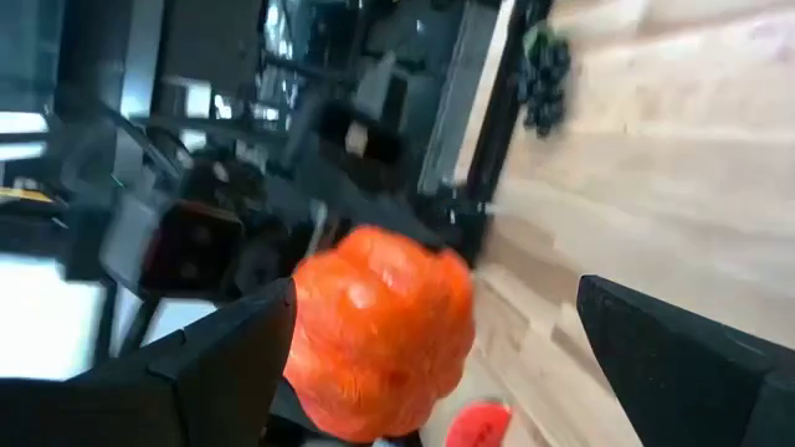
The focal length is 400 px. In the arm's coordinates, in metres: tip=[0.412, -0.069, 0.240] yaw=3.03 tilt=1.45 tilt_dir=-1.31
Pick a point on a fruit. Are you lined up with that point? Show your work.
Fruit: pixel (378, 329)
Spot straight below the gripper: right of the picture
Offset right in the picture: about -0.037 m
Offset up in the picture: about 0.008 m
Picture right, in the arm's axes = (cos(yaw), sin(yaw)) = (cos(3.03), sin(3.03)) = (-0.994, 0.111)
Picture up, in the arm's axes = (-sin(yaw), cos(yaw)) = (-0.111, -0.994)
Move = offset right * picture right + offset up * picture up = -0.037 * (-0.994, 0.111) + 0.008 * (-0.111, -0.994) = (0.036, -0.012) m
Goal = tip + move = (0.412, -0.069) + (0.036, -0.012) = (0.448, -0.081) m
Length of the move = sqrt(0.036^2 + (-0.012)^2) = 0.038 m
Lined up (within 0.02 m)? 0.038 >= 0.02, so no
